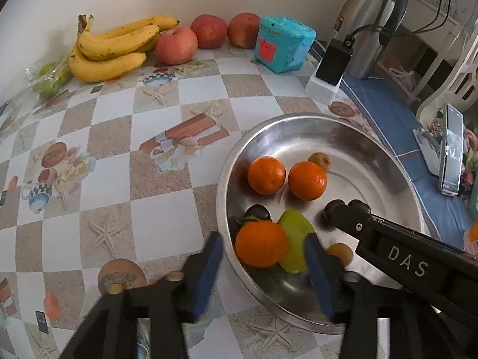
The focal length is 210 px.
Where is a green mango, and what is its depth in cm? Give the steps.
Location: (296, 226)
Edges: (295, 209), (298, 272)
Size in pixels = √((298 − 295)² + (272 − 209)²) = 63 px
Actual size ≈ 5.3 cm
Depth = focal length × actual size / size in pixels = 210 × 5.3 / 63 = 17.7 cm
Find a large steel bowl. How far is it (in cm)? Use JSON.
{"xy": [364, 173], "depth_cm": 25.0}
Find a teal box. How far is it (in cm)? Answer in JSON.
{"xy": [285, 41], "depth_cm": 27.3}
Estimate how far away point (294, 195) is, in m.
0.218
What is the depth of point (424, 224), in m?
0.232
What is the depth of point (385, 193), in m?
0.238
